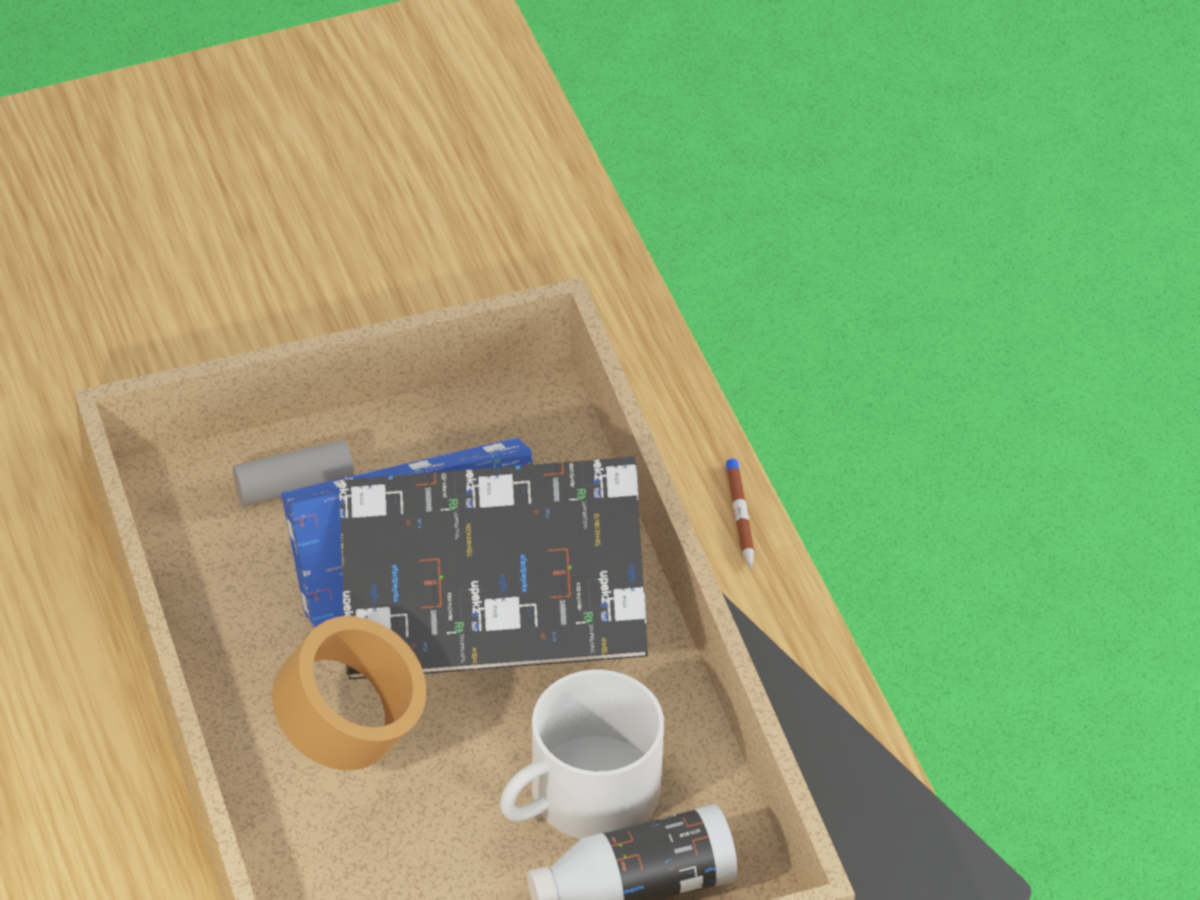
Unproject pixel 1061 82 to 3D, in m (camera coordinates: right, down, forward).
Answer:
(0.543, -0.432, 4.578)

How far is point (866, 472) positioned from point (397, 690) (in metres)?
1.51

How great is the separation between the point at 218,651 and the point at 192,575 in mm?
75

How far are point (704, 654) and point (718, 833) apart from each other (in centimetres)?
19.2

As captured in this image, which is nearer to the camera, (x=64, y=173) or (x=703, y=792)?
(x=703, y=792)

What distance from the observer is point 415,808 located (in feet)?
9.05

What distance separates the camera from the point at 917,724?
3958mm

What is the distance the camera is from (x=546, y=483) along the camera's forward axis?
280.5cm

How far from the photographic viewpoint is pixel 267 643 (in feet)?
9.36

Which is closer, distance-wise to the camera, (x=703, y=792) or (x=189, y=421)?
(x=703, y=792)

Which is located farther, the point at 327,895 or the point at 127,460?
the point at 127,460

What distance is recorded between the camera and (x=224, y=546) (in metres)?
2.91

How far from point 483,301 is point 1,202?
43.6 centimetres

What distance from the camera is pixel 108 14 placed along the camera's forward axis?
462.5cm

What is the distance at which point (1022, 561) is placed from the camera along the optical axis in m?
4.10

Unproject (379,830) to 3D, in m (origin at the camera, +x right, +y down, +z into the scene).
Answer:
(-0.156, 0.268, 2.745)

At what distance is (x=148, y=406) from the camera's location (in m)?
2.93
